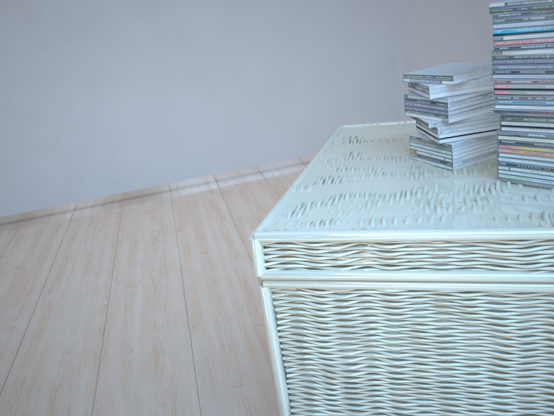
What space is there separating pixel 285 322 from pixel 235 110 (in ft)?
6.96

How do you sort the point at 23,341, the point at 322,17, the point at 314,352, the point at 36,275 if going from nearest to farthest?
the point at 314,352 → the point at 23,341 → the point at 36,275 → the point at 322,17

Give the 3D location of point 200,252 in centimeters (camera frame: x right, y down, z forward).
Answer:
(-29, 17, 211)

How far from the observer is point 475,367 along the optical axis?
84 cm

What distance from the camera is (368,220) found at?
0.86 m

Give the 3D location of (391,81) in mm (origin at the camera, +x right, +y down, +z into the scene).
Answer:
(642, -713, 3041)

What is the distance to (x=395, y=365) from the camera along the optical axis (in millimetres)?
883

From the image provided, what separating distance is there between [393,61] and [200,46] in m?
1.06

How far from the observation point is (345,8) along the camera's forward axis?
286 cm

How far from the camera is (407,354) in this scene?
87cm

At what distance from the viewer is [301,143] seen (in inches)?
120

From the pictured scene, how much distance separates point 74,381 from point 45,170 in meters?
1.62

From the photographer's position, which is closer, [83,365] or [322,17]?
[83,365]

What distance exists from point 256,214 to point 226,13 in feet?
3.51

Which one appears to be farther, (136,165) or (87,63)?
(136,165)

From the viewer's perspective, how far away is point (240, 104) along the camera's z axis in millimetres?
2899

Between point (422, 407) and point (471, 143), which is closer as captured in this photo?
point (422, 407)

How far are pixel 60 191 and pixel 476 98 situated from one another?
236 centimetres

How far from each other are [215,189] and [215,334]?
4.54 ft

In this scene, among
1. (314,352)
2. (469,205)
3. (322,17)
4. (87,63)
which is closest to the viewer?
(469,205)

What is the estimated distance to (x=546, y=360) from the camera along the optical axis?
0.80 m

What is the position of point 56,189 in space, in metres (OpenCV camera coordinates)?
(-1.13, -0.10, 2.83)

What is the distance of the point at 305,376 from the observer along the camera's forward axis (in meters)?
0.95
